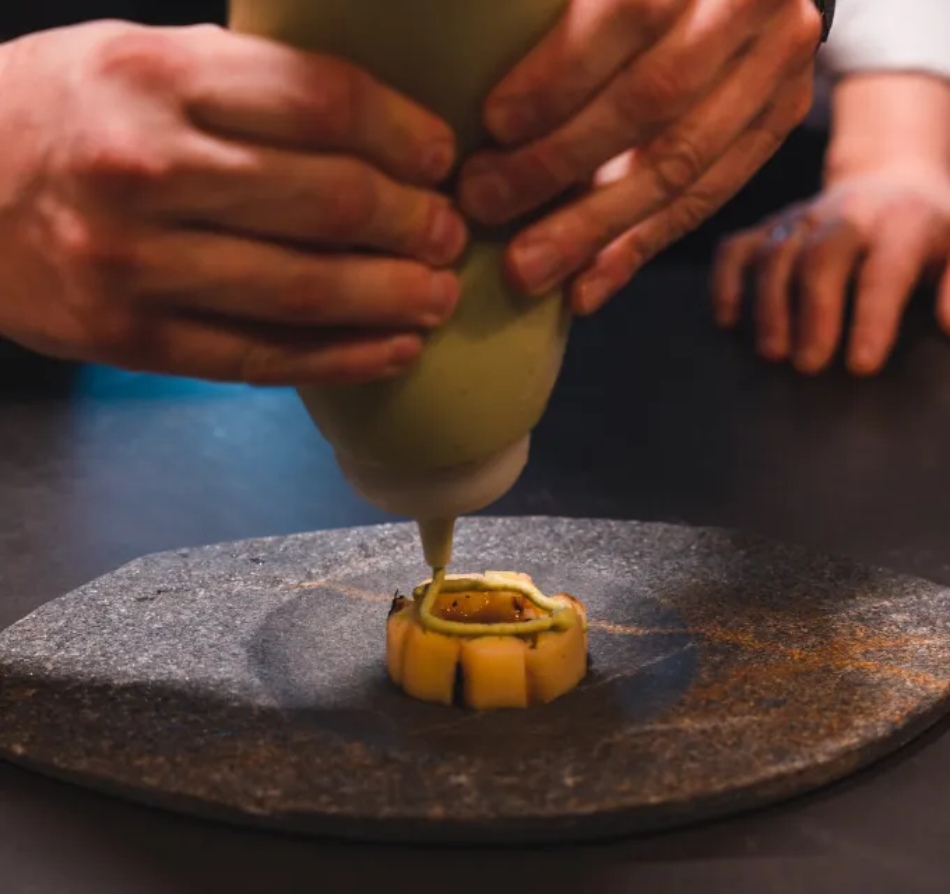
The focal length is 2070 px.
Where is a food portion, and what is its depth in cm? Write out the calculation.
Position in the image: (485, 641)
Edges: (386, 639), (586, 646)
Span in pixels = sqrt((586 - 386)^2 + (646 - 639)^2) = 200 px
True span ≈ 5.1 cm
Distance = focal length * true span / span in pixels = 2070 * 5.1 / 200 = 52.8 cm
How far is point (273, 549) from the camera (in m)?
0.63
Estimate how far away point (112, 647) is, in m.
0.55
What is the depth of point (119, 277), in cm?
46.2
